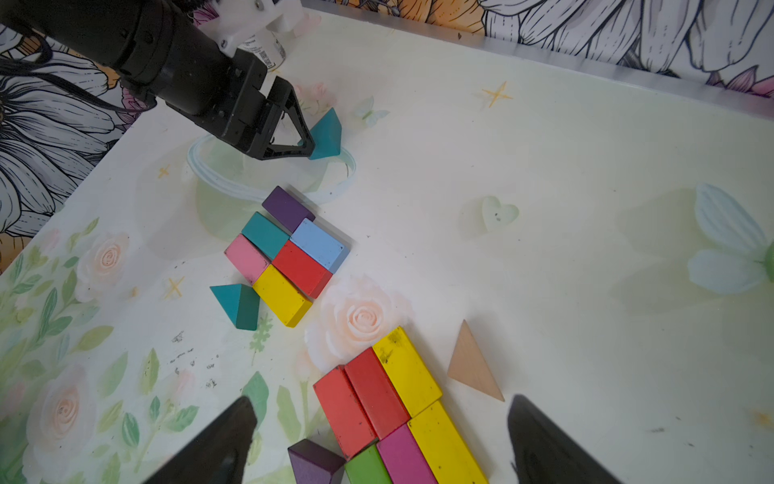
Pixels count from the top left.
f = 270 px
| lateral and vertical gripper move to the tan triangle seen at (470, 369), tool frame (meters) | right 0.064 and down 0.070 |
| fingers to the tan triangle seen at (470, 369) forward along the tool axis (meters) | 0.078 |
